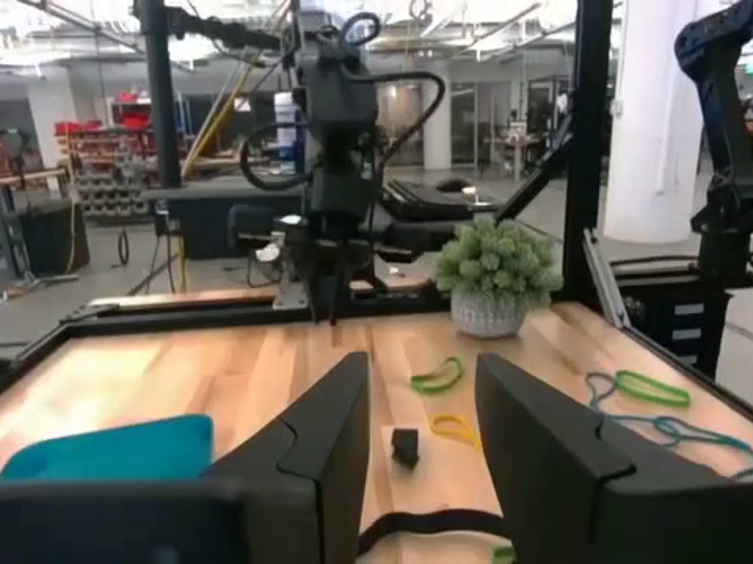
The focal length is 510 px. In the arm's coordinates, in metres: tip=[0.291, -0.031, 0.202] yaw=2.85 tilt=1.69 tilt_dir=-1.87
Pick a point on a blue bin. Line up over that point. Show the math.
Blue bin: at (159, 448)
Spot straight below the gripper: below the picture
Error right in the picture ≈ -0.170 m
Error up in the picture ≈ 0.221 m
Picture right, in the arm's axes = (cos(yaw), sin(yaw)) = (cos(2.85), sin(2.85)) = (-0.958, 0.287)
Picture up, in the arm's axes = (-sin(yaw), cos(yaw)) = (-0.287, -0.958)
Move = error right × picture right + error up × picture up = -0.170 × (-0.958, 0.287) + 0.221 × (-0.287, -0.958) = (0.099, -0.261) m
New position = tip + move = (0.291, -0.031) + (0.099, -0.261) = (0.390, -0.292) m
Length of the move = √(0.099² + (-0.261)²) = 0.279 m
Already lined up (within 0.02 m)? 0.279 ≥ 0.02, so no
